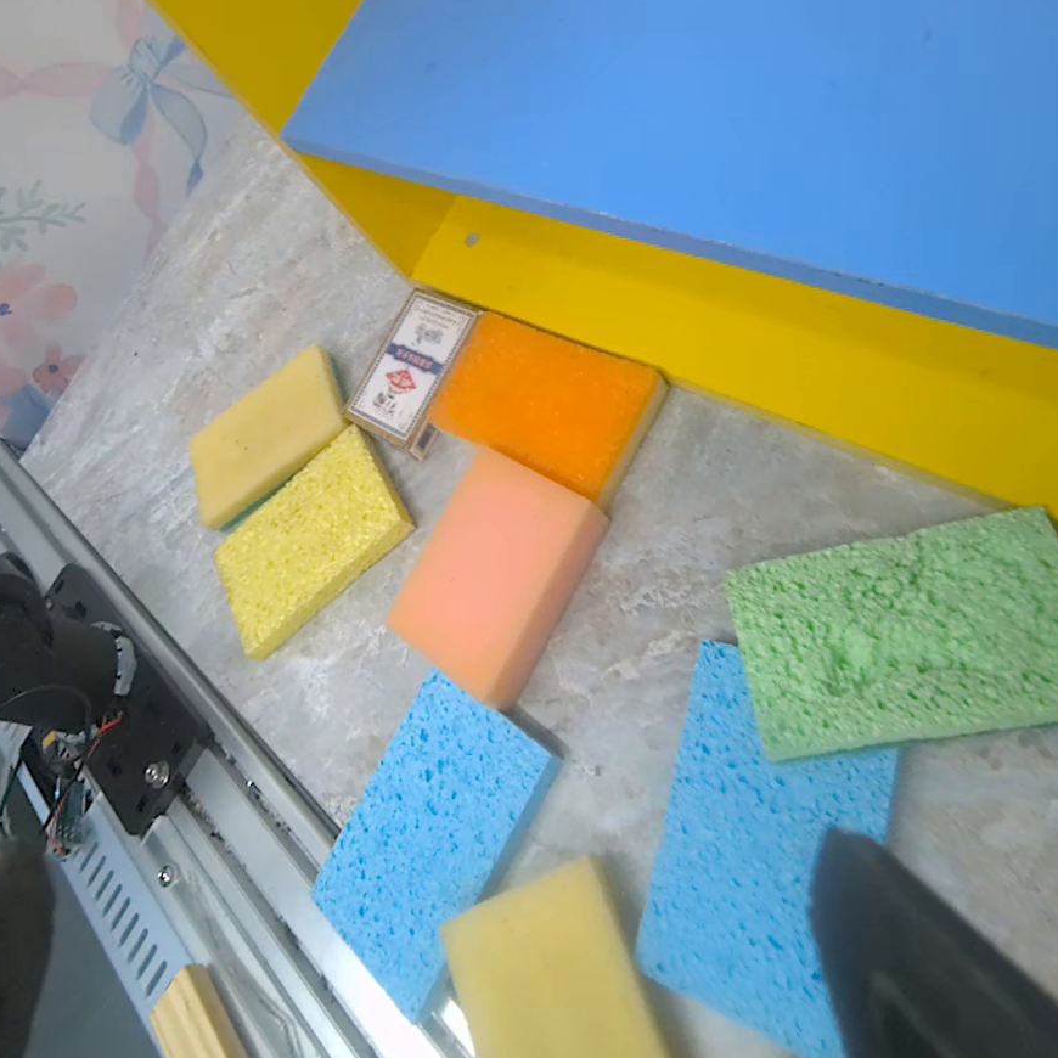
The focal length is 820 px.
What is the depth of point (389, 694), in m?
0.427
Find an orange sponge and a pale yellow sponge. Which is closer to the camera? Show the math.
Orange sponge: at (544, 401), depth ≈ 42.6 cm
Pale yellow sponge: at (333, 518), depth ≈ 47.3 cm
Compare the depths: 42.6 < 47.3
Closer to the camera: orange sponge
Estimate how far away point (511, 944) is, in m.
0.324
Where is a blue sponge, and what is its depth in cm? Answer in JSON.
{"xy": [462, 776], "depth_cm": 37.5}
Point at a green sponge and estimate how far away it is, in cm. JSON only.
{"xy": [924, 635], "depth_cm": 29.3}
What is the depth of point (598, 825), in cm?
35.1
